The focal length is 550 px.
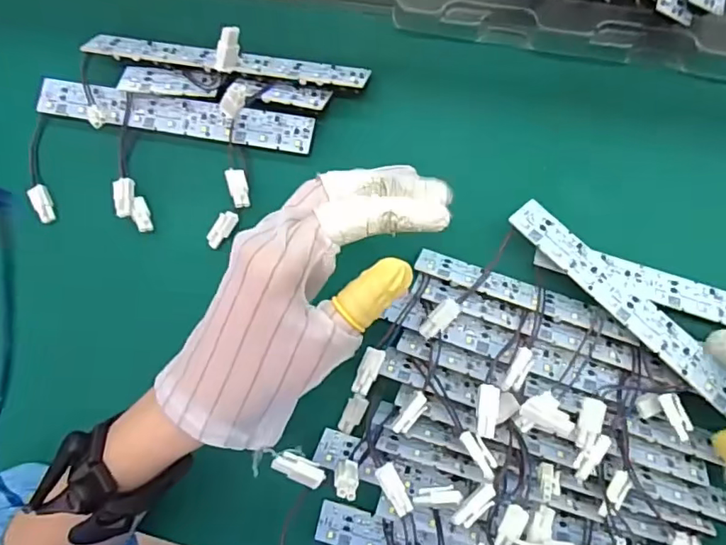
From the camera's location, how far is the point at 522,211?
317 mm

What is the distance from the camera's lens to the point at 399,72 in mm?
358

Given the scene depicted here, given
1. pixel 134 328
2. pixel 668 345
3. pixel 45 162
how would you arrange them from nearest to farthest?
pixel 668 345, pixel 45 162, pixel 134 328

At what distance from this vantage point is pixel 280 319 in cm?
22.6

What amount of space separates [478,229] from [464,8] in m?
0.140

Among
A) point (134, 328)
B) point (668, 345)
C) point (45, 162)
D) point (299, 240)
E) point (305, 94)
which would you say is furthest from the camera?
point (134, 328)

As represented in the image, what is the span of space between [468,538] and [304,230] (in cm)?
20.2

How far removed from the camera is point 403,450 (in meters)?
0.314

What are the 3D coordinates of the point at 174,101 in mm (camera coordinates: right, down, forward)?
(-128, -117, 382)

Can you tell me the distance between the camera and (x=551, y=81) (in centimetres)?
34.6

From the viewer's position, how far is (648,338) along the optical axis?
28.7 centimetres

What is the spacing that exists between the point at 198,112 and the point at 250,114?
38 millimetres

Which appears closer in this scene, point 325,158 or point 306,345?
point 306,345

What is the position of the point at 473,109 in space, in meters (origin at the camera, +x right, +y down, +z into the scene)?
(0.072, -0.106, 0.352)

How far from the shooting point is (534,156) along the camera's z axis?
1.176ft

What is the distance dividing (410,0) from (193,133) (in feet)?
0.547

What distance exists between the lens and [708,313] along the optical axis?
0.987ft

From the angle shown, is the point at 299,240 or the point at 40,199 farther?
the point at 40,199

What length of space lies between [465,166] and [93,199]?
272 mm

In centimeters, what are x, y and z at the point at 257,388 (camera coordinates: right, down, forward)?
(-4.3, 4.8, 23.0)

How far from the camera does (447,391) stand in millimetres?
315

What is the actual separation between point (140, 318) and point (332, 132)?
23.6 cm

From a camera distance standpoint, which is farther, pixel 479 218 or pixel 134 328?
pixel 134 328
